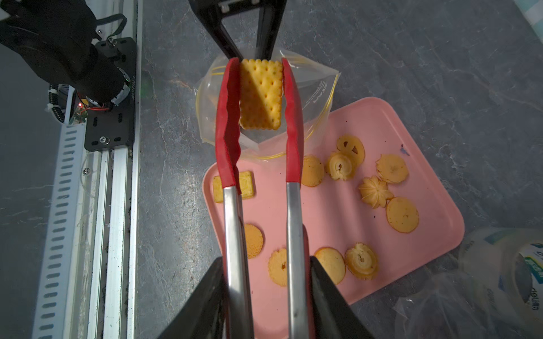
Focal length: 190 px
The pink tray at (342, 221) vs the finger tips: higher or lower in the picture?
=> Higher.
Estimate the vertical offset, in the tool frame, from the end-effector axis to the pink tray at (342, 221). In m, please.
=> 0.094 m down.
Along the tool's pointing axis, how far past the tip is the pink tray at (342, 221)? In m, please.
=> 0.138 m.
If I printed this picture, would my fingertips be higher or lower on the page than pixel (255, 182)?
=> Lower.
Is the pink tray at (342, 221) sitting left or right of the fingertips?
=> Right.
